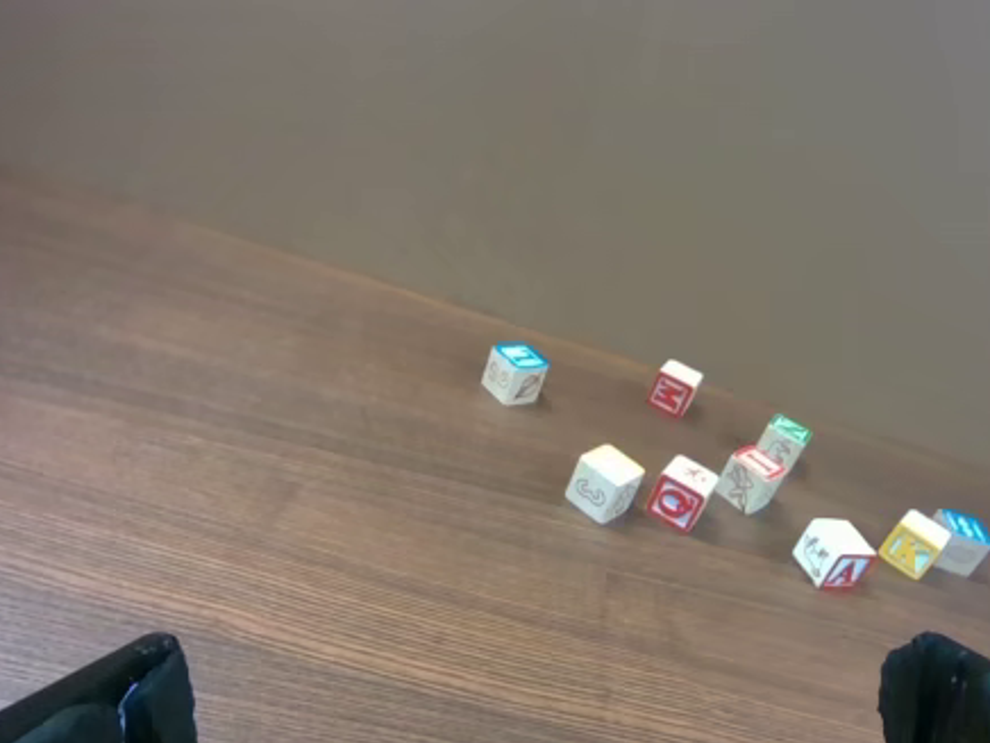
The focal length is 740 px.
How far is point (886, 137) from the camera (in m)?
0.550
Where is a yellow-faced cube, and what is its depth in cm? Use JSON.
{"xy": [911, 546], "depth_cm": 47.8}
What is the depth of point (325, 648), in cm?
29.2
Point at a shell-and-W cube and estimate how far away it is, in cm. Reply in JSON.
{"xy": [514, 376], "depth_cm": 49.6}
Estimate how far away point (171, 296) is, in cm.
48.4
